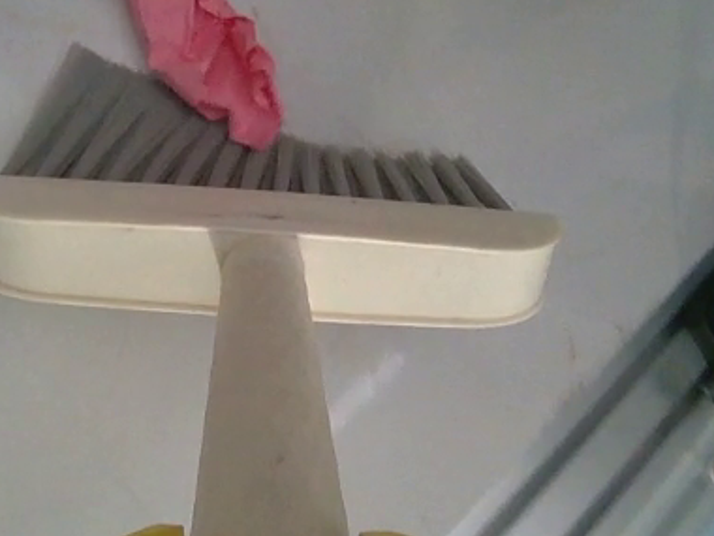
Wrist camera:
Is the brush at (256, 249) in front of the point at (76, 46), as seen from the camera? yes
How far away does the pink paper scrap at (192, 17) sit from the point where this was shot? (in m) 0.229 meters
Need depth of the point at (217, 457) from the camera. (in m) 0.101 meters
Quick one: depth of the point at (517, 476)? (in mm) 293 millimeters
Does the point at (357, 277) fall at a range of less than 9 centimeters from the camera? no
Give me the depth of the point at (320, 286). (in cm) 17.9 centimeters
